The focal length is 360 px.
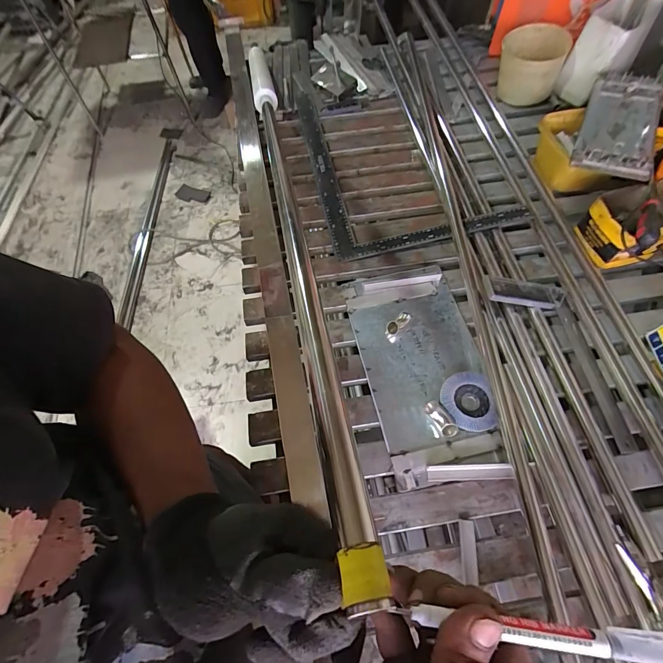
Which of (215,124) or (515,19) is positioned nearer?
(515,19)

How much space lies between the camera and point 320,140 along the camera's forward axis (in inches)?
34.06

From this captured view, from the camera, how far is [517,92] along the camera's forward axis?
889 mm

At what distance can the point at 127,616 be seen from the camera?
22.0 centimetres

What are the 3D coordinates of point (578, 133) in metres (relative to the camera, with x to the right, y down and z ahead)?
(0.508, -0.408, 0.738)

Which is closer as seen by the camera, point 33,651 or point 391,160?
point 33,651

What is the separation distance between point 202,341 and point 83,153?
5.330ft

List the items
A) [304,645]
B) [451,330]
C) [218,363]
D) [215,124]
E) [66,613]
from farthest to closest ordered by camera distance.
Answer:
[215,124], [218,363], [451,330], [66,613], [304,645]

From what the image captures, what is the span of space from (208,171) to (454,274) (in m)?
1.944

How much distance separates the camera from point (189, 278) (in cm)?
179.9

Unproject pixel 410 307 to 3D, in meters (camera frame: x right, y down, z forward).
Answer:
(0.147, -0.045, 0.667)

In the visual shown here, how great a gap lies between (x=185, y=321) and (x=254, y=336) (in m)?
1.186

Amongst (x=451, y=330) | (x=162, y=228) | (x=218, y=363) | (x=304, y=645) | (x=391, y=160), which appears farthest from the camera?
(x=162, y=228)

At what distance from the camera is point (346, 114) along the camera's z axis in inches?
36.99

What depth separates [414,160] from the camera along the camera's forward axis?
2.797 ft

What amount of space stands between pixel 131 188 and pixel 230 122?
2.463ft

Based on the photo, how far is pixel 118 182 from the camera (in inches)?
81.72

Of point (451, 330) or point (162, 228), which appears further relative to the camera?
point (162, 228)

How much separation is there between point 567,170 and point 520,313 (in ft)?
1.087

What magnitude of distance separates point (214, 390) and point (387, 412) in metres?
1.091

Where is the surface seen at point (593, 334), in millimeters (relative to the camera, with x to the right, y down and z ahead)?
(460, 5, 629)

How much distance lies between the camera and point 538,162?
2.641ft

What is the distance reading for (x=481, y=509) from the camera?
51.2 centimetres
